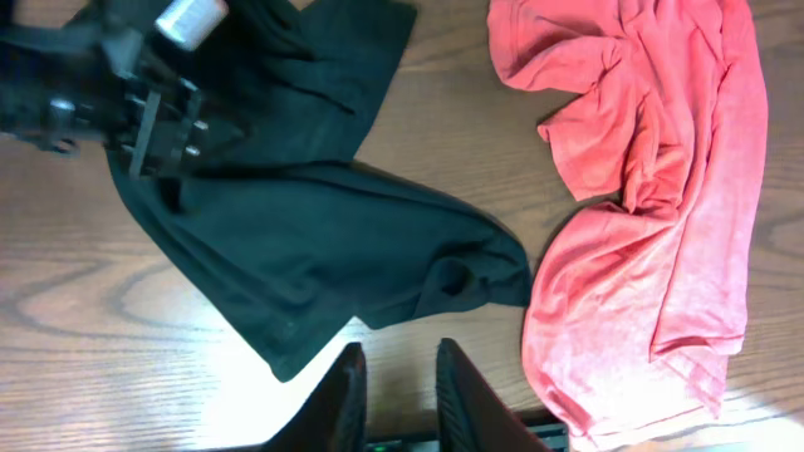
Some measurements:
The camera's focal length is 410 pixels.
Relative to my fingers, the black fabric @ (310,242) is on my left.
